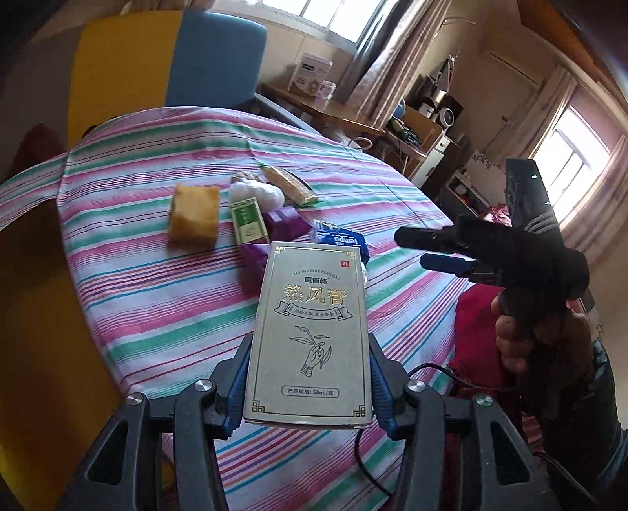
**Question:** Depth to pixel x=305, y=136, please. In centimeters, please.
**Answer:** 53.9 cm.

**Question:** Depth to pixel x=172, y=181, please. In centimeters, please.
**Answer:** 28.8 cm.

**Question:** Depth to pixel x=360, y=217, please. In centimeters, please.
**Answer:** 41.4 cm.

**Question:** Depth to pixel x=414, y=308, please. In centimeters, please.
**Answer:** 31.3 cm.

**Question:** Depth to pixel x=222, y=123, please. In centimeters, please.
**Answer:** 37.1 cm.

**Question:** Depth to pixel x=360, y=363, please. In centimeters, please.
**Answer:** 9.5 cm.

